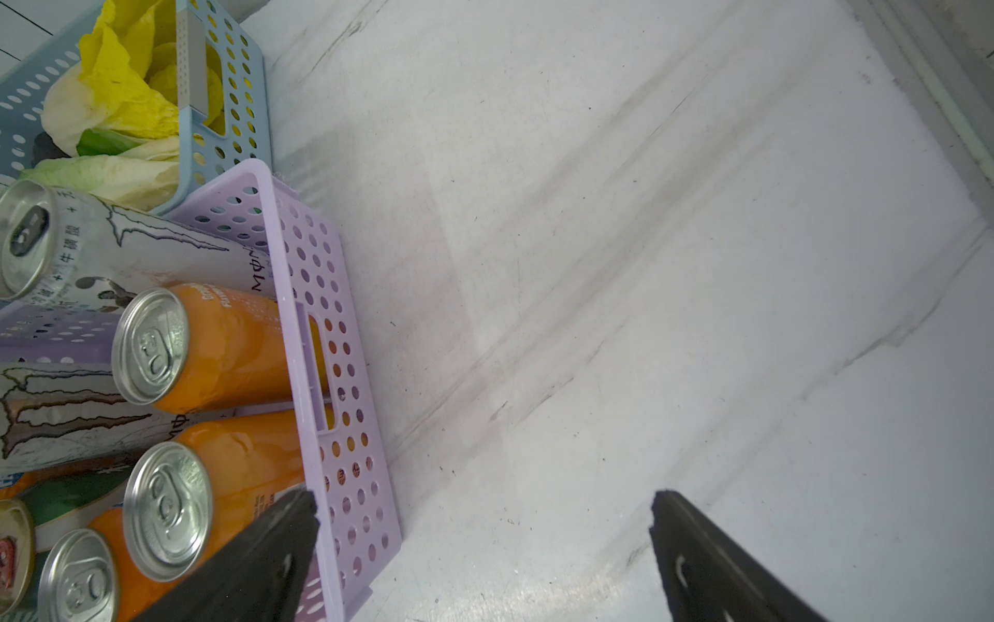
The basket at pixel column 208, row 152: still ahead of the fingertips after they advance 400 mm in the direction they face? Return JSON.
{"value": false}
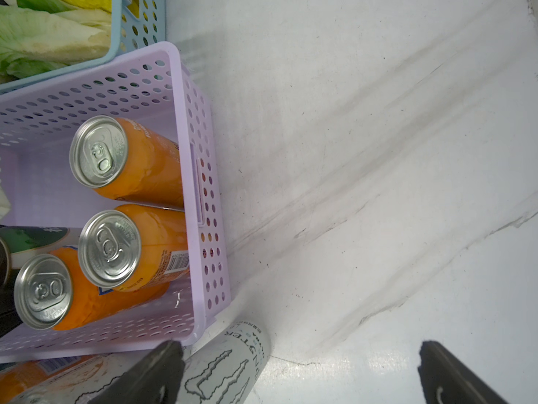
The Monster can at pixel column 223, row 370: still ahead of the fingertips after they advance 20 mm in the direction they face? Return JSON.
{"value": true}
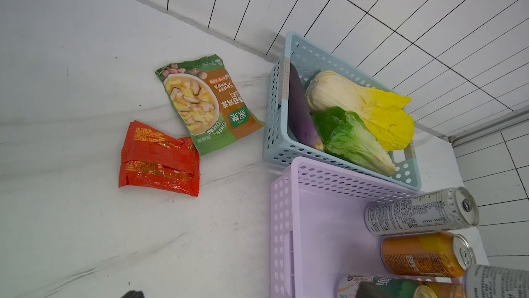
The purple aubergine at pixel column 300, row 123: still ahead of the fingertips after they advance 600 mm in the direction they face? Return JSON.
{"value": false}
